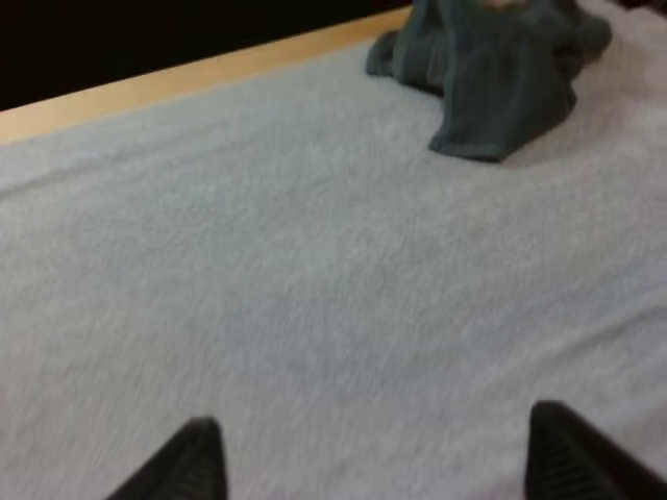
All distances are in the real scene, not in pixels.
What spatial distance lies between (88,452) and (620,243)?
32.9 centimetres

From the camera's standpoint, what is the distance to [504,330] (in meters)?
0.36

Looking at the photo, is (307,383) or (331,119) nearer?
(307,383)

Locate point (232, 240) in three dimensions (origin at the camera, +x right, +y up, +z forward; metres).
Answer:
(-0.072, 0.014, 0.403)

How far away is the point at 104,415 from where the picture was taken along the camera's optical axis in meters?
0.32

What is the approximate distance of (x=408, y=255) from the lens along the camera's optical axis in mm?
395

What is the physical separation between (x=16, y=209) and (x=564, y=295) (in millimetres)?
351

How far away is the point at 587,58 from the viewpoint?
1.690ft

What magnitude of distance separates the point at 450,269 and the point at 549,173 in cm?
11.7

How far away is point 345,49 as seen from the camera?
0.55m

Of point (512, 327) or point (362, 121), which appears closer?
point (512, 327)

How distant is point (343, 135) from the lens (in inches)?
18.56

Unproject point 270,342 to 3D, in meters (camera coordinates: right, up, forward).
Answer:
(-0.043, -0.045, 0.353)

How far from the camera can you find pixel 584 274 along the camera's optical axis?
38.6cm

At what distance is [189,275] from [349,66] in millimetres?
247

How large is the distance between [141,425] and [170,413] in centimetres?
1.5

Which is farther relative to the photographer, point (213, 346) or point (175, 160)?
point (175, 160)

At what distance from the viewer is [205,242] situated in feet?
1.32

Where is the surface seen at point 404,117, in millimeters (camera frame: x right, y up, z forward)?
(44, 111, 487)

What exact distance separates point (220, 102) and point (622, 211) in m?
0.30

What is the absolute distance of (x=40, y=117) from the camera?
483 mm
